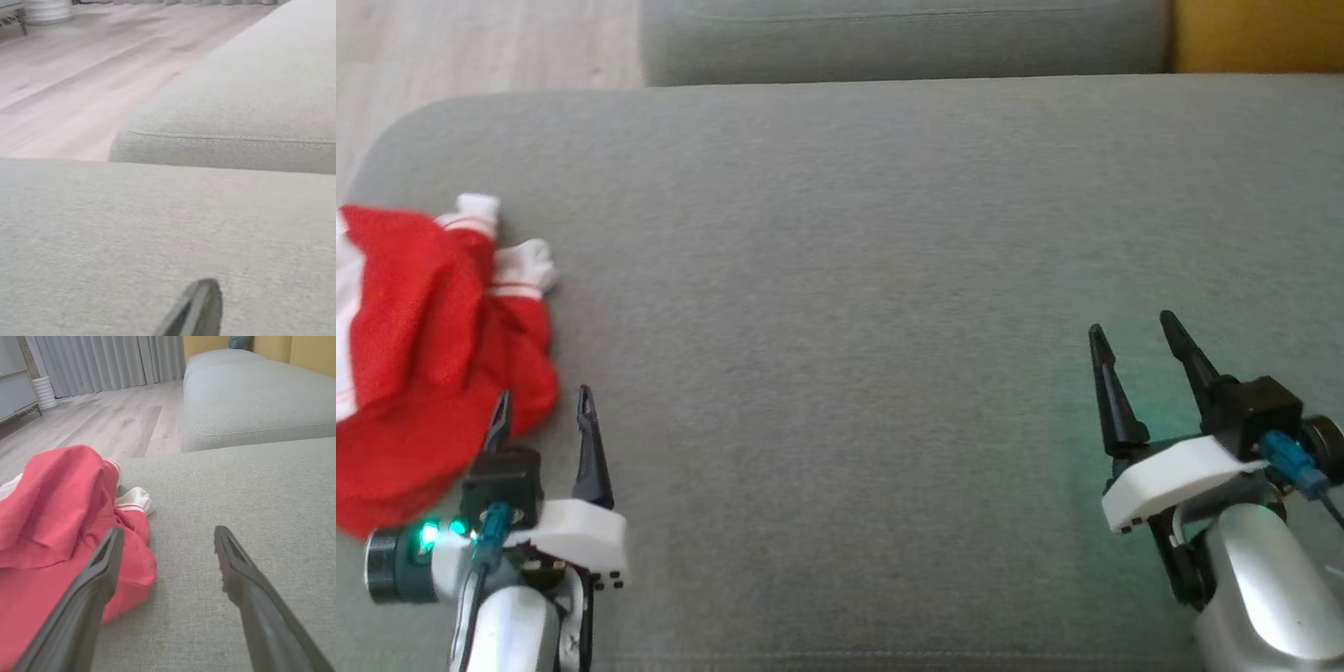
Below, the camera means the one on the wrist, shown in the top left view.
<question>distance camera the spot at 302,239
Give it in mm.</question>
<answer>297 mm.</answer>
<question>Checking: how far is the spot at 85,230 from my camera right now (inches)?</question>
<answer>13.8 in.</answer>
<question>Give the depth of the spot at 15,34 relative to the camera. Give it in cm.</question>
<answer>334.4 cm.</answer>
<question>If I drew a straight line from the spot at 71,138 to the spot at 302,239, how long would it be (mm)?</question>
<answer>1438 mm.</answer>
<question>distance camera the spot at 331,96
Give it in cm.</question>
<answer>61.6 cm.</answer>
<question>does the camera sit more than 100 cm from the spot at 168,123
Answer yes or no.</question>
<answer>No.</answer>
